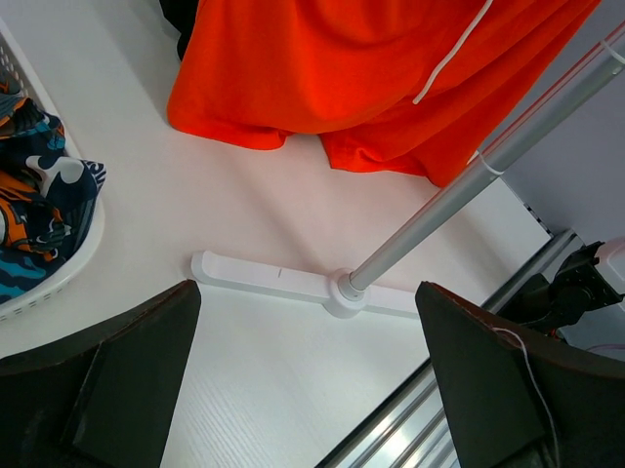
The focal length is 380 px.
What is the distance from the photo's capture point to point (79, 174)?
0.297 m

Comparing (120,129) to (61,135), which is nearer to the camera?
(61,135)

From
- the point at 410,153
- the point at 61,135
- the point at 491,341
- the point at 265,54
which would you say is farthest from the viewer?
the point at 410,153

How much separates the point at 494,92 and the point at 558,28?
0.320 ft

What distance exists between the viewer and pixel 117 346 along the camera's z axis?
85 millimetres

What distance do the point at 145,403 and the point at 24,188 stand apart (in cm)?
27.3

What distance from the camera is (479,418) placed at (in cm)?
9.5

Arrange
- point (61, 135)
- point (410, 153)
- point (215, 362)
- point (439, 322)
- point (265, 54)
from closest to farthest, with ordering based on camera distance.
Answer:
point (439, 322)
point (61, 135)
point (215, 362)
point (265, 54)
point (410, 153)

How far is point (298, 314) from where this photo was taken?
0.446 m

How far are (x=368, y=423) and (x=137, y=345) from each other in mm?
389

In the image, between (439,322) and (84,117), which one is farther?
(84,117)

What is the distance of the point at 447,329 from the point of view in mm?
116

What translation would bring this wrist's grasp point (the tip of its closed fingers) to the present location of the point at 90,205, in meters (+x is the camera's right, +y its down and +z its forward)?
(-0.178, -0.045, 0.155)

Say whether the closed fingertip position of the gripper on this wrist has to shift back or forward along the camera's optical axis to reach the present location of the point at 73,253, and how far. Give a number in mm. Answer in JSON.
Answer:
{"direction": "forward", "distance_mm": 152}

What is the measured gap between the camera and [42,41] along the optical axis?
482mm

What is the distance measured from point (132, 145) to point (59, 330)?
0.760 ft

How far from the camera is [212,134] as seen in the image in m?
0.521

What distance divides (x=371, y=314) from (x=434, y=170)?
29.1 centimetres

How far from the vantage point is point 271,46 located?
1.411 feet

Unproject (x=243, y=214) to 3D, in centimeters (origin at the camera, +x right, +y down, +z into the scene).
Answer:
(-8.9, -3.0, 48.1)

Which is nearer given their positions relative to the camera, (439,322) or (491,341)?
(491,341)

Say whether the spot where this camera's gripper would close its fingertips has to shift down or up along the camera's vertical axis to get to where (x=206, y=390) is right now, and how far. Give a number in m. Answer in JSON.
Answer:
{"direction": "down", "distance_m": 0.129}

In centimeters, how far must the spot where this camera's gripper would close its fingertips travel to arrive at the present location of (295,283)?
29.5

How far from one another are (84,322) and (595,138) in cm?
86.4

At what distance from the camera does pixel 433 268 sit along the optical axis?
0.575 metres

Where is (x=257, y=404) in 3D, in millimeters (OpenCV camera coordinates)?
(-57, 167, 379)

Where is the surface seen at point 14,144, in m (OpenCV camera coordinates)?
(-0.226, -0.070, 0.283)
